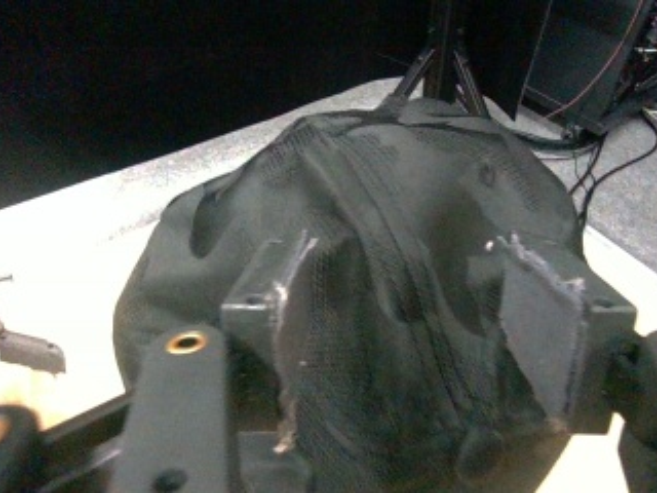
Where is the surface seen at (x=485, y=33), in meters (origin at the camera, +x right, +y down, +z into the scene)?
(0.485, -0.657, 1.339)

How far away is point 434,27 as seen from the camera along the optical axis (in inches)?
52.38

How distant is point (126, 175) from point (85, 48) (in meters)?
0.365

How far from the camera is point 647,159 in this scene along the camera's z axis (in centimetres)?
143.8

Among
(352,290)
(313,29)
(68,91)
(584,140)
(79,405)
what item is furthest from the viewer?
(584,140)

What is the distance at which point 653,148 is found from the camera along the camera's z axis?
4.835ft

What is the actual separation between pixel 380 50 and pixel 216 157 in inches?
25.10

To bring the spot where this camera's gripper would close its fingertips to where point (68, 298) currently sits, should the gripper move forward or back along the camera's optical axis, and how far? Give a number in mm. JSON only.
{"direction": "forward", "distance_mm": 312}

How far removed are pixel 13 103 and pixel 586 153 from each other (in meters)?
1.660

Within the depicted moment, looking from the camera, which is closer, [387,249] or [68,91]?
[387,249]

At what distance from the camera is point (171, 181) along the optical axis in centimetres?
129.7

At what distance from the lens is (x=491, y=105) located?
1504mm

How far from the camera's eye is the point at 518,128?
5.013 feet

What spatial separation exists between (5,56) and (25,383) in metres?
0.916

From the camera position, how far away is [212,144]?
140.2 centimetres

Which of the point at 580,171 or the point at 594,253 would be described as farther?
the point at 580,171

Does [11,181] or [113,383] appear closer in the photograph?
[113,383]

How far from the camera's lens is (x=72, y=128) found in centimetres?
117.2

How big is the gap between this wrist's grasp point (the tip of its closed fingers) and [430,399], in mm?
44

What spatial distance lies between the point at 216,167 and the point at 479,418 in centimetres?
128.7

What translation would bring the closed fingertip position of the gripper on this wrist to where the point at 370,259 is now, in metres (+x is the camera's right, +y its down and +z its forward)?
(-0.007, -0.003, 0.003)

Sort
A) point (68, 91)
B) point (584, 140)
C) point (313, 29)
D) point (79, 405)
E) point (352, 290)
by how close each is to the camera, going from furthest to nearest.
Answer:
point (584, 140), point (313, 29), point (68, 91), point (79, 405), point (352, 290)

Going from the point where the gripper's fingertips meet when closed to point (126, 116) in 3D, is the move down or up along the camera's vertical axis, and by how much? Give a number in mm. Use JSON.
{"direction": "up", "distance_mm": 352}

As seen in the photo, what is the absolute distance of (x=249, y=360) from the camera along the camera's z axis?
7.8 centimetres

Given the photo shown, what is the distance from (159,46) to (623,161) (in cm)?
146.9

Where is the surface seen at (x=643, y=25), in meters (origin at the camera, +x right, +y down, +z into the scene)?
(0.871, -0.612, 1.161)

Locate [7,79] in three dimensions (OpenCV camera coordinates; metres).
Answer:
(-0.697, -0.365, 1.021)
